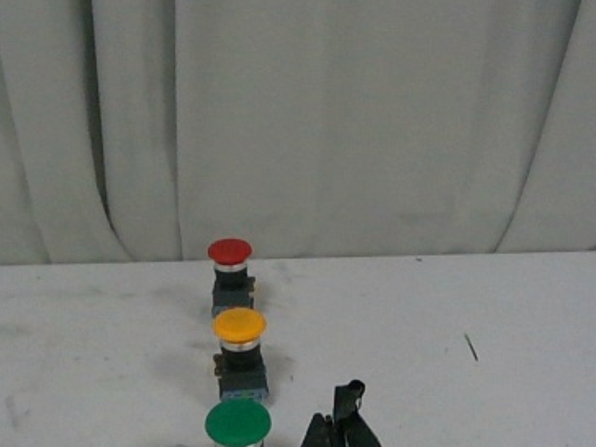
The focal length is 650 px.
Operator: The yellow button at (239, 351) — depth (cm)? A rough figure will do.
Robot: Its depth is about 45 centimeters.
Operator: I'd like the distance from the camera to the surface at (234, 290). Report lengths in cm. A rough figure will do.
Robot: 56 centimeters, roughly.
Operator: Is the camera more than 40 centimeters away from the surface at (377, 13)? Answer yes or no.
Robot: yes
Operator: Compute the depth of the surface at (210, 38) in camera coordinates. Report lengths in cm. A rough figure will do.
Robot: 55 centimeters, roughly.
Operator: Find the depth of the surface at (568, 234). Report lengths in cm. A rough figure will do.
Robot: It's about 69 centimeters away.
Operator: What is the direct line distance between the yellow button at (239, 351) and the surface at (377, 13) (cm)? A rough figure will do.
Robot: It's about 30 centimeters.
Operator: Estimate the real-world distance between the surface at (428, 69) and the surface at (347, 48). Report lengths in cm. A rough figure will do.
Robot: About 7 centimeters apart.
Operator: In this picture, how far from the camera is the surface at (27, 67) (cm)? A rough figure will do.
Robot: It's roughly 55 centimeters from the lens.
